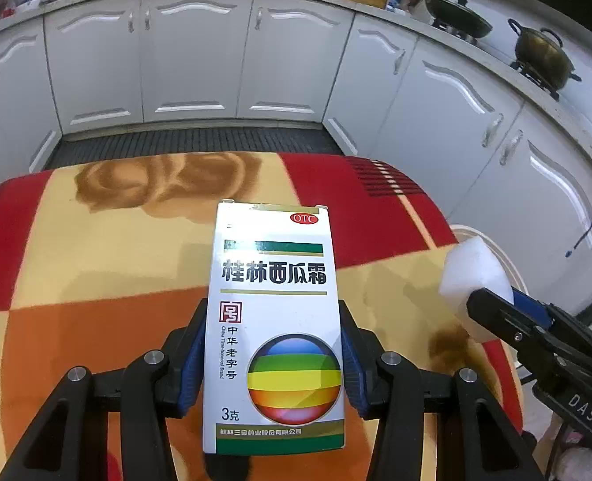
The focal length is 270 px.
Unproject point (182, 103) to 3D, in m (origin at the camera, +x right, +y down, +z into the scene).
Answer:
(-0.512, -0.644, 1.068)

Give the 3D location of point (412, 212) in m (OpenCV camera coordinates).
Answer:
(0.133, -0.032, 0.288)

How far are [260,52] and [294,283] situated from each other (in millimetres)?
1226

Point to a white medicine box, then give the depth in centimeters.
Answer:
[276, 306], 9.8 centimeters

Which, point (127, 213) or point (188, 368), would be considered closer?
point (188, 368)

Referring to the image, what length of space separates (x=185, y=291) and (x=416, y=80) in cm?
93.6

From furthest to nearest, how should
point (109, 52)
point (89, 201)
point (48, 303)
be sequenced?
1. point (109, 52)
2. point (89, 201)
3. point (48, 303)

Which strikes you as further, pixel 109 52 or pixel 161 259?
pixel 109 52

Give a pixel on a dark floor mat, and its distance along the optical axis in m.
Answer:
(196, 139), 1.140 m

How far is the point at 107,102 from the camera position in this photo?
901 millimetres

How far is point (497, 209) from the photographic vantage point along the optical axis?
554mm

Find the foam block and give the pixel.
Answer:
[470,280]

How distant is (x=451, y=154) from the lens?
677mm

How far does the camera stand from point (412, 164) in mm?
838

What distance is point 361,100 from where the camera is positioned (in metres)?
1.035

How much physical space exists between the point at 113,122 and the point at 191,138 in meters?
0.413

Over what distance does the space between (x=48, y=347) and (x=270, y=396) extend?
159mm

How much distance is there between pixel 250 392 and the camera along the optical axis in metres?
0.082

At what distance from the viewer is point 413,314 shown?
0.203m

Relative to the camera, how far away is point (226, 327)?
9.0 centimetres
